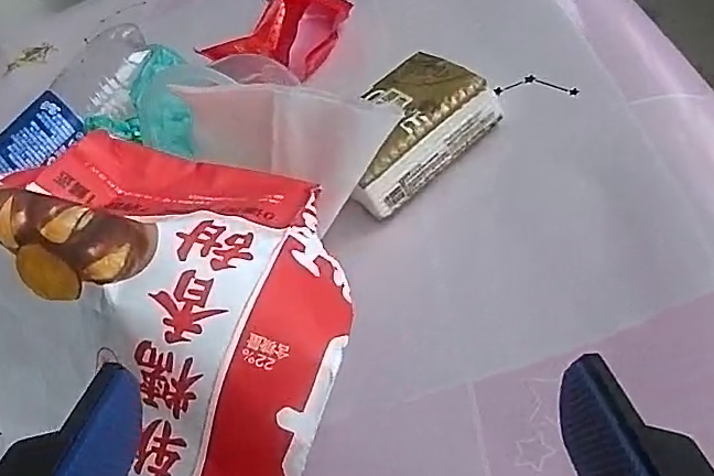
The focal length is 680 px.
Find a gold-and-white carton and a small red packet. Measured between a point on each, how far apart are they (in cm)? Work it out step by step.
Gold-and-white carton: pixel (430, 129), depth ≈ 28.1 cm
Small red packet: pixel (292, 30), depth ≈ 39.4 cm
Difference in the image plane ≈ 9.8 cm
Depth difference = 39.4 - 28.1 = 11.3 cm
Straight-line distance = √(difference in the image plane² + depth difference²) = √(9.8² + 11.3²) = 15.0 cm
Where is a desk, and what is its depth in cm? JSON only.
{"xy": [661, 179], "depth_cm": 24.7}
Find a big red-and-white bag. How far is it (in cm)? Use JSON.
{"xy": [154, 344], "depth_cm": 19.6}
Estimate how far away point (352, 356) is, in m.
0.252
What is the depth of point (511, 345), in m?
0.229
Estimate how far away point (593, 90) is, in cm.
29.2
